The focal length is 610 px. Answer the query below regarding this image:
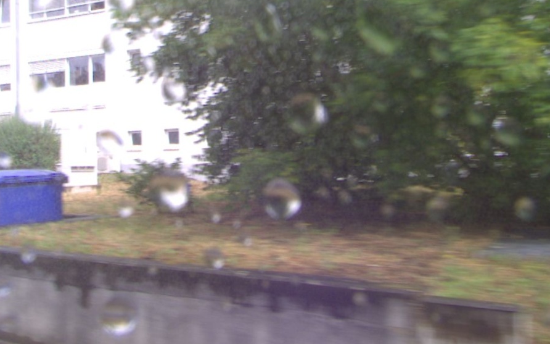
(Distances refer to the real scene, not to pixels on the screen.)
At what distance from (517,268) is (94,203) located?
8.98 m

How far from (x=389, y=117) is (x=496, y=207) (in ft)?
6.66

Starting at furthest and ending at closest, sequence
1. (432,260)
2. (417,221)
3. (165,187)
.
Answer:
1. (165,187)
2. (417,221)
3. (432,260)

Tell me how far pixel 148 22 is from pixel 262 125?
8.91 feet

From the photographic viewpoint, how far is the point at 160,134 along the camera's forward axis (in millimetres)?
22964

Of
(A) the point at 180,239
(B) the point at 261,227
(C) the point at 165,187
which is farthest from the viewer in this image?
(C) the point at 165,187

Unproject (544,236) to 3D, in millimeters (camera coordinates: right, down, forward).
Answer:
(2553, 590, 6082)

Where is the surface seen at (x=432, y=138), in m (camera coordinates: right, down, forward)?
(1.41, -0.29, 5.65)

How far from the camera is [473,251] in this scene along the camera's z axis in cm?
508

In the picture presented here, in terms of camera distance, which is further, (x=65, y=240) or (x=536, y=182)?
(x=536, y=182)

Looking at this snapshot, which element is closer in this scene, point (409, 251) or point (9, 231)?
point (409, 251)

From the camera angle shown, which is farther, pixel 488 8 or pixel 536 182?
pixel 536 182

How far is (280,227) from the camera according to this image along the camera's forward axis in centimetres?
657

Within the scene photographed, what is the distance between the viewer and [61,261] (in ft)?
15.0

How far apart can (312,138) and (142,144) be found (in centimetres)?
1723

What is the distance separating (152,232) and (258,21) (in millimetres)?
2342

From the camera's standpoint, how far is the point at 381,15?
18.1ft

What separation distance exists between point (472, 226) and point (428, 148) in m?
1.61

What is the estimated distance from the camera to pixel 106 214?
8790 mm

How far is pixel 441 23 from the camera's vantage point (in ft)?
16.3

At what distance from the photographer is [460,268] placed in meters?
4.32

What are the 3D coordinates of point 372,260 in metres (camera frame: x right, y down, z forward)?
(0.71, 0.63, 4.60)

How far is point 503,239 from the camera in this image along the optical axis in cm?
553
